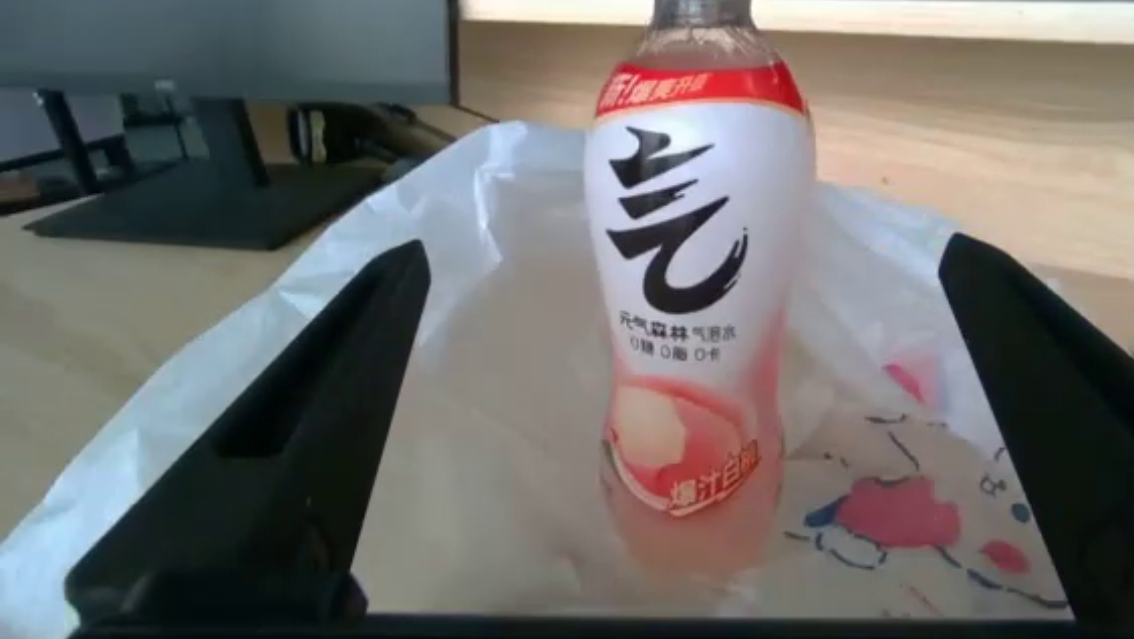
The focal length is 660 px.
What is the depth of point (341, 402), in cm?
8.2
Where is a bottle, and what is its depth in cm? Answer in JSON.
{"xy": [699, 138], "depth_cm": 15.9}
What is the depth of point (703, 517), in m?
0.222
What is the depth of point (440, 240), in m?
0.194
